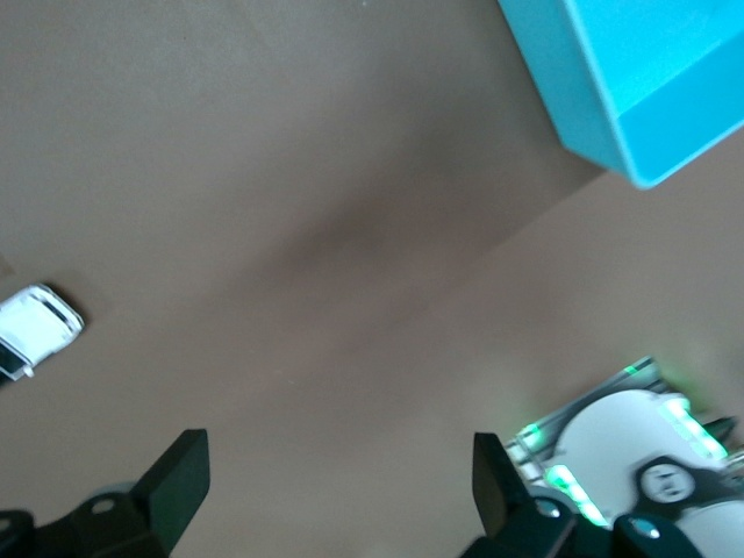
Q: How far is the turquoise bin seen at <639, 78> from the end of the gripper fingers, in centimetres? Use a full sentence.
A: The distance from the fingertips to the turquoise bin seen at <639, 78> is 38.9cm.
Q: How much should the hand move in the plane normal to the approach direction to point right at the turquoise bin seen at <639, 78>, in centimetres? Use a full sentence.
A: To line the gripper up with the turquoise bin seen at <639, 78> in its own frame, it should move 23.6cm to the right and 20.4cm up.
